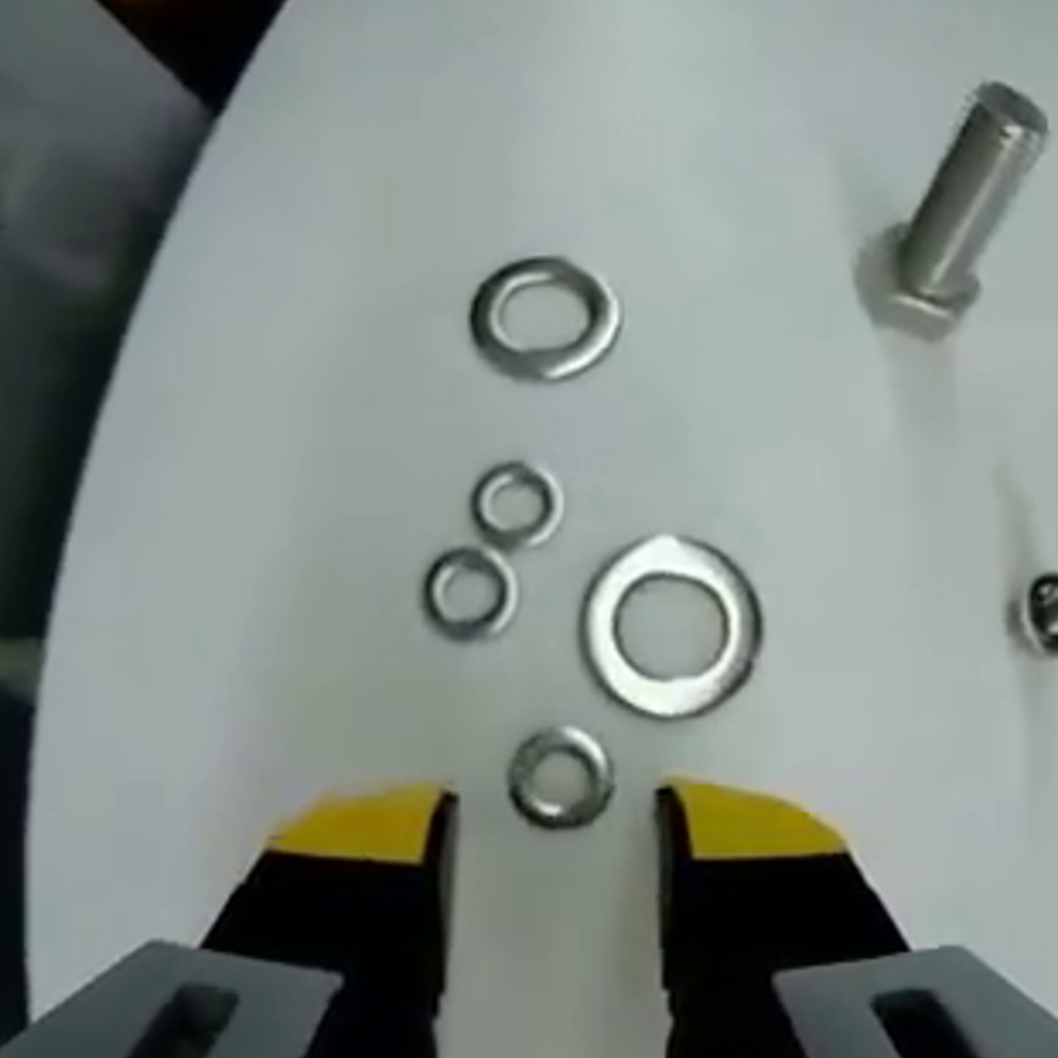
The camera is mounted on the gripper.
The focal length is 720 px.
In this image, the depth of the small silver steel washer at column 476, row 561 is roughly 15 cm.
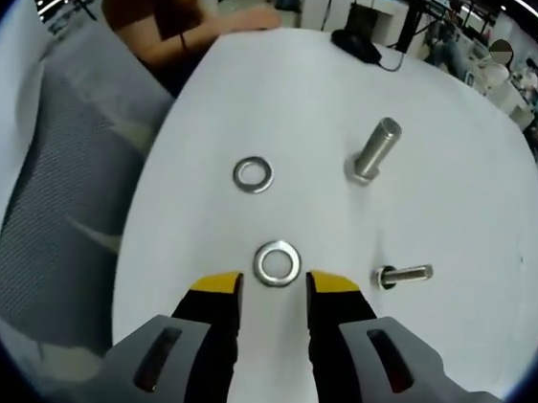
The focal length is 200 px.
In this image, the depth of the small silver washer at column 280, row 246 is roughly 15 cm.
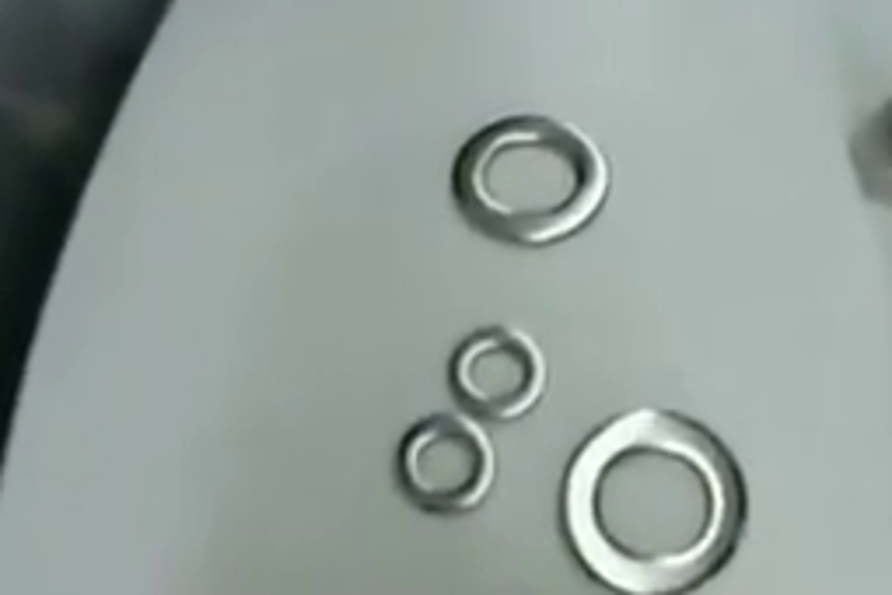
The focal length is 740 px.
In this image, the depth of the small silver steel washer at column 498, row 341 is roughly 15 cm.
